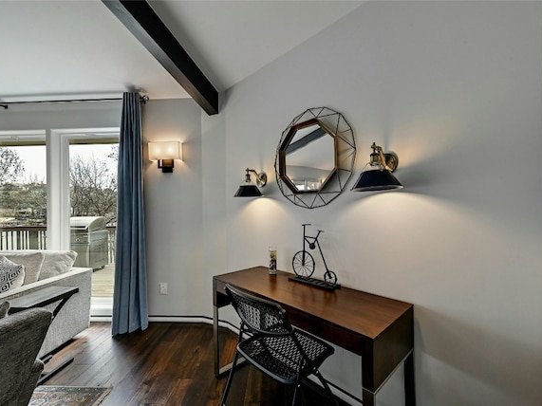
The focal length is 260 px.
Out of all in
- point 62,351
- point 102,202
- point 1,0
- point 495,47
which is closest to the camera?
point 495,47

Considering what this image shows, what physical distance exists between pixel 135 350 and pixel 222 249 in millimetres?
1154

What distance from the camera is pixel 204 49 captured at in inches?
79.5

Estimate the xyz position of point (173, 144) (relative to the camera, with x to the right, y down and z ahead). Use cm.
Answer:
(-104, -62, 268)

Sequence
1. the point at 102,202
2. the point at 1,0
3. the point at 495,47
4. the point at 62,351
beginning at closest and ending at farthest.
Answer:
the point at 495,47 < the point at 1,0 < the point at 62,351 < the point at 102,202

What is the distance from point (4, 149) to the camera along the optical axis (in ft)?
9.67

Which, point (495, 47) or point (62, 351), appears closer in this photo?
point (495, 47)

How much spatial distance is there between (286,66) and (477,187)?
5.12ft

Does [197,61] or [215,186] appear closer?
[197,61]

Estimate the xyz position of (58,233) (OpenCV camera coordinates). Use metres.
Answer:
(-2.42, 0.35, 2.83)

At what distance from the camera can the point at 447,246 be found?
4.18 ft

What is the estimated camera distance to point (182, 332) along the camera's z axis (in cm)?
255

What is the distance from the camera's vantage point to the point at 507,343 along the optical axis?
1.12m

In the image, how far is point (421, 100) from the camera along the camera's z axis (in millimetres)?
1356

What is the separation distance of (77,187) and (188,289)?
5.85ft

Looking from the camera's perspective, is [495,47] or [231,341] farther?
[231,341]

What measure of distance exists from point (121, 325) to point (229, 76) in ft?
8.71

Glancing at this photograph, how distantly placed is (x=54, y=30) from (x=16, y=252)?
79.7 inches

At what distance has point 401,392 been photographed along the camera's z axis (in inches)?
56.1

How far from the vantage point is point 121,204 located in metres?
2.58

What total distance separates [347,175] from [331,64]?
0.76 meters

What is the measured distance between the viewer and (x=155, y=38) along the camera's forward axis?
1.66 m

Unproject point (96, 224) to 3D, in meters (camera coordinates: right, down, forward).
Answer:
(-2.06, 0.25, 2.94)
